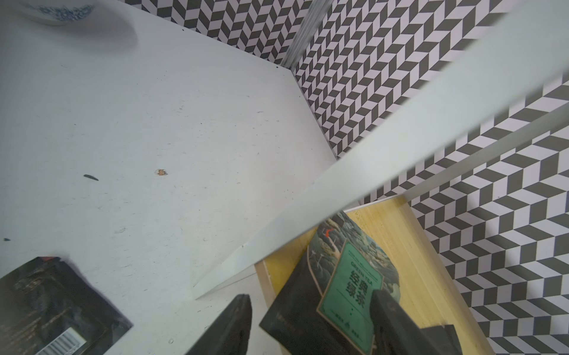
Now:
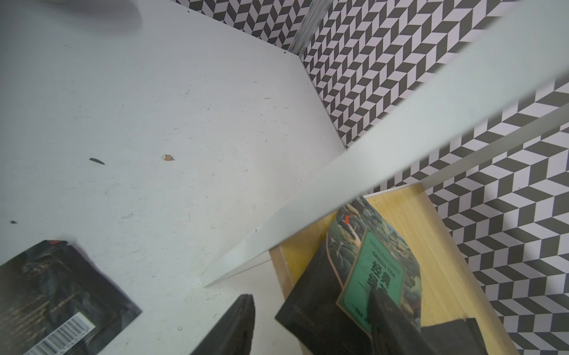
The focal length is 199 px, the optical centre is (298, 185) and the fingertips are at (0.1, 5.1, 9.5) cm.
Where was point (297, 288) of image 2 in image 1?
[279, 298]
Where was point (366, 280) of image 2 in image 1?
[344, 288]
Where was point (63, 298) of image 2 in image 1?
[55, 314]
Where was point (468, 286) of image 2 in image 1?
[447, 293]
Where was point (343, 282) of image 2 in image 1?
[322, 291]
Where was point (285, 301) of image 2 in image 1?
[268, 310]
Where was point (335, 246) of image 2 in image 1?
[316, 258]
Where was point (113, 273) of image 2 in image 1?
[104, 288]
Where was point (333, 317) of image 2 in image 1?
[313, 323]
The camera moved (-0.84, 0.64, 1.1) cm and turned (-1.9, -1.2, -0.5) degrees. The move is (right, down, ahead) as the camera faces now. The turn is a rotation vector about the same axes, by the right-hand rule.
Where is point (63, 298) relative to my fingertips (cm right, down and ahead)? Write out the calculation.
Same point in image 1: (55, 314)
Lens distortion: small
With the camera's turn undone = (55, 314) rotated by (1.9, 1.2, 0.5) degrees = (69, 300)
Parallax in x = 69 - 63 = 6 px, too small to triangulate
Depth ≈ 15.4 cm
Right of the camera ≈ -18.3 cm
Down from the camera ≈ 8.1 cm
From the fingertips = (right, down, depth) - fingertips = (-18.3, 8.1, 15.4) - (0.1, 5.1, 9.5) = (-18.4, 3.0, 5.9) cm
Is that point where the fingertips would close? no
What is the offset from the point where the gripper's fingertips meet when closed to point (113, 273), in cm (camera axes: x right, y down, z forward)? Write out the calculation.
Same point in image 1: (104, 288)
Lens distortion: small
With the camera's turn undone = (104, 288) rotated by (1.9, 1.2, 0.5) degrees = (114, 276)
Parallax in y = 276 - 273 = 3 px, too small to triangulate
Depth ≈ 17.5 cm
Right of the camera ≈ -16.5 cm
Down from the camera ≈ 7.2 cm
From the fingertips = (right, down, depth) - fingertips = (-16.5, 7.2, 17.5) - (0.1, 5.1, 9.5) = (-16.6, 2.1, 8.0) cm
Is that point where the fingertips would close? no
